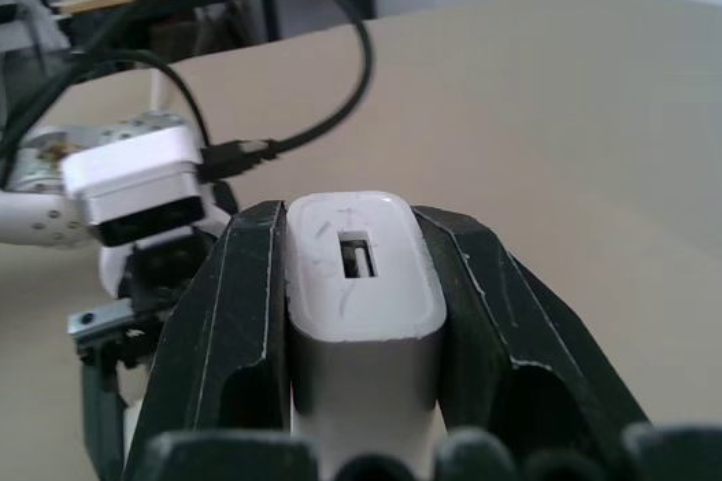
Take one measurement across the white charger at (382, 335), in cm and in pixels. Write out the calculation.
Physical size ≈ 2.0 cm
Opposite edges: (293, 337), (441, 334)
Apparent size = √((441 − 293)² + (337 − 334)²) = 148 px
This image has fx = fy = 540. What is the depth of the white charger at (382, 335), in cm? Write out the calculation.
Depth = focal length × physical size / apparent size = 540 × 2.0 / 148 = 7.3 cm
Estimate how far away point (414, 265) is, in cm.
8.0
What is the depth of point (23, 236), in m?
0.285
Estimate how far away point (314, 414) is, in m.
0.077
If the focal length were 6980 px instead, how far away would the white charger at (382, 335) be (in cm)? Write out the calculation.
Depth = focal length × physical size / apparent size = 6980 × 2.0 / 148 = 94.3 cm
